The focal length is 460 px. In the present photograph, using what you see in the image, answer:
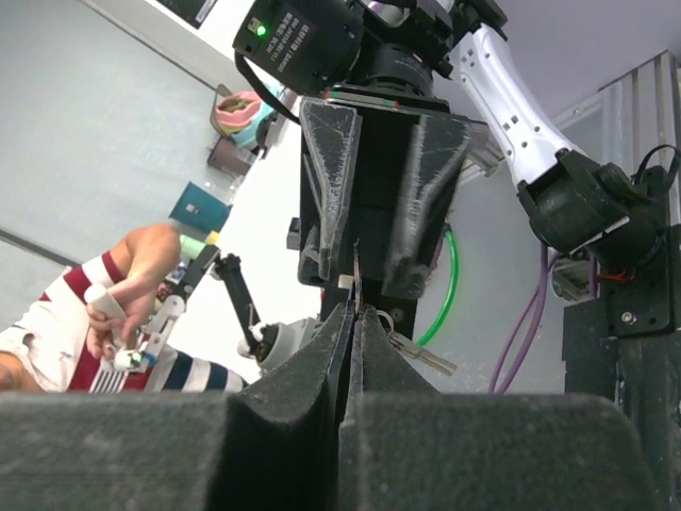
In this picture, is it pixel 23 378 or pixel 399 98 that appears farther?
pixel 23 378

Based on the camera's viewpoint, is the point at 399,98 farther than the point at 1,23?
No

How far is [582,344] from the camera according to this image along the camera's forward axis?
1.515ft

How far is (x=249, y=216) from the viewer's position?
242.4cm

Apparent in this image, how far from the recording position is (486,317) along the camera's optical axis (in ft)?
2.013

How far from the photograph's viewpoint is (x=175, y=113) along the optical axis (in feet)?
10.003

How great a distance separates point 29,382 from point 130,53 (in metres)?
2.632

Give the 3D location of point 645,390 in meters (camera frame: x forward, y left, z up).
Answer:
(0.390, -0.272, -0.120)

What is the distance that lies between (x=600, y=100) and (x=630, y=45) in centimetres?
8.0

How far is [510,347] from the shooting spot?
550 mm

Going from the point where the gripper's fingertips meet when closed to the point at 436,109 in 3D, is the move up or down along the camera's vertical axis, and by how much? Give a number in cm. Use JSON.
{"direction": "up", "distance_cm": 8.0}

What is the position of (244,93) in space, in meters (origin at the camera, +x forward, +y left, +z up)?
(3.114, 0.634, 1.080)

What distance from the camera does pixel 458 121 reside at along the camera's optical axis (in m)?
0.176

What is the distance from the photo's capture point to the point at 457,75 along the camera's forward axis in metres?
0.499

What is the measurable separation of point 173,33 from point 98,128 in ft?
2.439

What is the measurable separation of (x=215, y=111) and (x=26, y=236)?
1.326 metres

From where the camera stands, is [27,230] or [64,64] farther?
[64,64]

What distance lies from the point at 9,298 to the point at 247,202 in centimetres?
130.4

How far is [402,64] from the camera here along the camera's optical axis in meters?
0.265

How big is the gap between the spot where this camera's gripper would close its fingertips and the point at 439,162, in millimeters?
58

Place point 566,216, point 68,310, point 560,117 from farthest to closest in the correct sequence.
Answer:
point 68,310 > point 560,117 > point 566,216

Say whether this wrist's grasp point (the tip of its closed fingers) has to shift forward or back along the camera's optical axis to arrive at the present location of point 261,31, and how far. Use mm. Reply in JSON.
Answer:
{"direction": "forward", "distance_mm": 91}

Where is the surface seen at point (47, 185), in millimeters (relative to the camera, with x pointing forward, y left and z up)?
(2645, 1607, 384)

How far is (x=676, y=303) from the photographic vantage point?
15.74 inches

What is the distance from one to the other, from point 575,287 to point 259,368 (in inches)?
30.93

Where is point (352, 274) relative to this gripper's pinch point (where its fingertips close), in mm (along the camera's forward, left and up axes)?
(93, -1, 8)

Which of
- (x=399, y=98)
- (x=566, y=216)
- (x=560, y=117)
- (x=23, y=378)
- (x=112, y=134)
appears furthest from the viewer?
(x=112, y=134)
